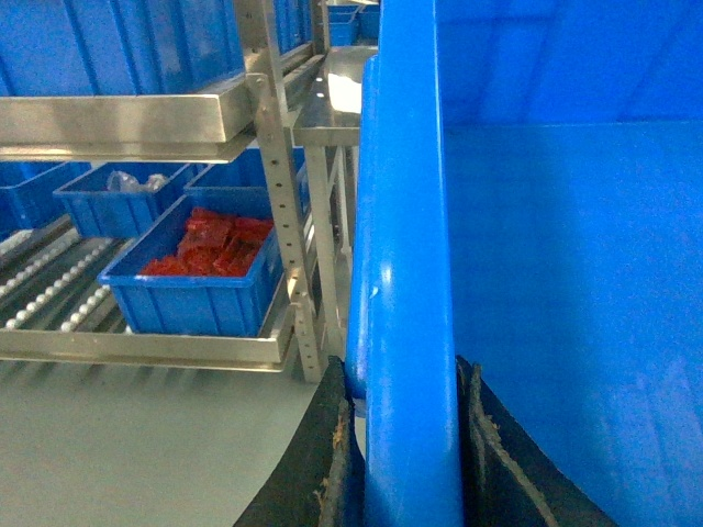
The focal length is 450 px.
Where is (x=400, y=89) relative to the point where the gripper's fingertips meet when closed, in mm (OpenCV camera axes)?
(0, -66, 6)

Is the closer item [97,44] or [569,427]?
[569,427]

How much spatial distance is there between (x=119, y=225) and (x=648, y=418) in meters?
1.49

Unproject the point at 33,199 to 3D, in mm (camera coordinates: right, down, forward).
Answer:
(-1086, -238, 1447)

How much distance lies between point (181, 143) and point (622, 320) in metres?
0.67

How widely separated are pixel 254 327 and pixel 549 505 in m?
0.96

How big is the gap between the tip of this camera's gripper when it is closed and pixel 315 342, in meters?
1.08

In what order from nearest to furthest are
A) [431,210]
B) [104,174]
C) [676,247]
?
[431,210], [676,247], [104,174]

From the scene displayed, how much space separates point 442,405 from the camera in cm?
7.5

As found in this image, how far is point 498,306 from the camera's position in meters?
0.25

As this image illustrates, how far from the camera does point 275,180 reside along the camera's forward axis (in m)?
0.87

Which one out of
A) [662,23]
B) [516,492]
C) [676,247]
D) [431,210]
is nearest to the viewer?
[516,492]

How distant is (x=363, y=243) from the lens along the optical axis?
0.09 m

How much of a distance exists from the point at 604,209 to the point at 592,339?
3.27 inches

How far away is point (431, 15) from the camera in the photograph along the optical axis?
0.12 meters

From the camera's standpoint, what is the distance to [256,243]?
1.20 metres

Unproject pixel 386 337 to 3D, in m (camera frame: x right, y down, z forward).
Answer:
(0.004, 0.012, 0.080)

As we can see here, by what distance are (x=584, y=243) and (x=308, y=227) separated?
828mm

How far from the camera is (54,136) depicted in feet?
2.25

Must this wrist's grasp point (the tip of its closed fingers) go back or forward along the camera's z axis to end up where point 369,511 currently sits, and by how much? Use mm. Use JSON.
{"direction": "back", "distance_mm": 29}

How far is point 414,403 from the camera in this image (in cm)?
7.4

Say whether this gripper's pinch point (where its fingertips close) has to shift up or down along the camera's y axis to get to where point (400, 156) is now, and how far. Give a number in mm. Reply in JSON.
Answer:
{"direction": "up", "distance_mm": 48}

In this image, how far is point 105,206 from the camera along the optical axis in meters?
1.35

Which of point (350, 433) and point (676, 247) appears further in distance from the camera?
point (676, 247)

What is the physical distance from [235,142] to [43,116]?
28.1 cm

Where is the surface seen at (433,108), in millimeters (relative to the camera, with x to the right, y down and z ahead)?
(16, -38, 101)

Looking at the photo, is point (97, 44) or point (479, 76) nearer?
point (479, 76)
